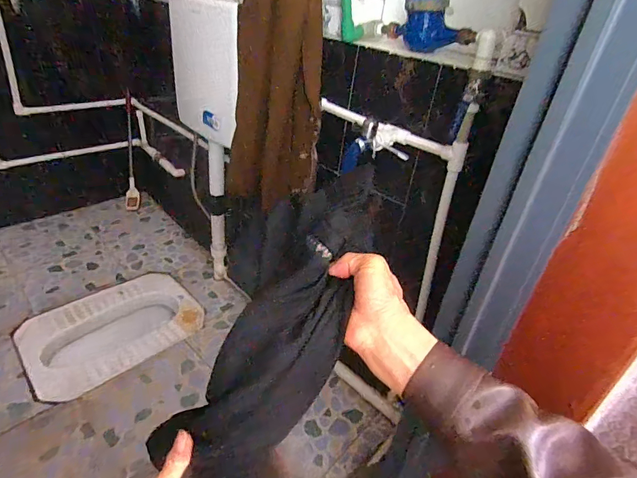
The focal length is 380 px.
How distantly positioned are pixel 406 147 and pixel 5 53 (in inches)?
50.66

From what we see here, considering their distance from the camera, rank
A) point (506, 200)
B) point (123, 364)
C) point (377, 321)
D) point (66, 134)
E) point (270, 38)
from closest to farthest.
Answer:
point (377, 321), point (506, 200), point (270, 38), point (123, 364), point (66, 134)

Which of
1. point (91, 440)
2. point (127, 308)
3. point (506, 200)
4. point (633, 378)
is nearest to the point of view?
point (506, 200)

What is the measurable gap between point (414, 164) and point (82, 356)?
1.041 metres

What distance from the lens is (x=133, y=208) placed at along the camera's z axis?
1659mm

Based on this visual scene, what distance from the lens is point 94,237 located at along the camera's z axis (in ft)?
4.943

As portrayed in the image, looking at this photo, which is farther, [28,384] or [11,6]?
[11,6]

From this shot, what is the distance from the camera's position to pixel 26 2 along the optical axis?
1140 mm

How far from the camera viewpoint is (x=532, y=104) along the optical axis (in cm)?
35.0

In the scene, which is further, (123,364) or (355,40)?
(123,364)

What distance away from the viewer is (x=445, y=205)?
74.9cm

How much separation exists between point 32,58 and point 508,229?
1.526m

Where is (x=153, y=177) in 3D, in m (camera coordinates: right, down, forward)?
(-0.712, -0.274, 1.656)

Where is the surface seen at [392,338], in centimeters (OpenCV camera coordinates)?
(6.3, 8.2, 32.4)

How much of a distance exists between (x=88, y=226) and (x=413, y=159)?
4.416ft

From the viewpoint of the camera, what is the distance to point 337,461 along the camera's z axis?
3.080ft

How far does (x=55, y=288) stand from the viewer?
1.296 m

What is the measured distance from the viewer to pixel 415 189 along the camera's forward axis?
79.0cm

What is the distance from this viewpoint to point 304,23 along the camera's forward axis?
0.746 metres

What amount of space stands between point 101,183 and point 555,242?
1688 mm

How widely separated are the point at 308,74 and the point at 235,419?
776 millimetres

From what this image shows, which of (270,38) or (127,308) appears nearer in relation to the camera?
(270,38)

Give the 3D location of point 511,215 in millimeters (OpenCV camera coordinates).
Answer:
(207, -26, 405)
